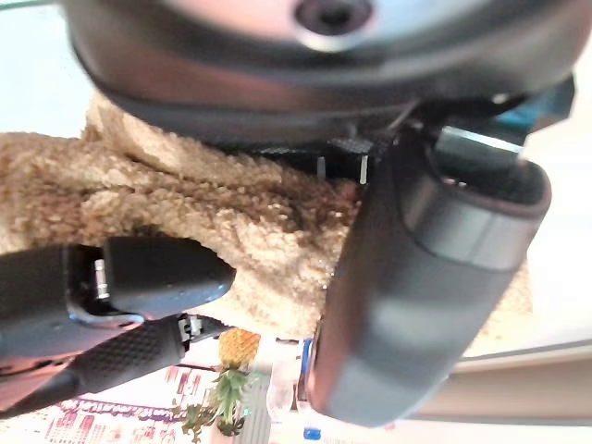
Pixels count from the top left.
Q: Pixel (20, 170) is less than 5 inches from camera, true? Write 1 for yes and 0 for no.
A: 1
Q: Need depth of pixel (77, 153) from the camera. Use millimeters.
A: 85
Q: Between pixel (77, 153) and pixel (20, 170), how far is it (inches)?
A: 0.7
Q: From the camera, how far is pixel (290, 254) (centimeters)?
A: 8.1
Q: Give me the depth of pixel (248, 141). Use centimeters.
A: 6.6
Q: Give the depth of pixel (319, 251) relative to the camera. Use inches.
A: 3.2
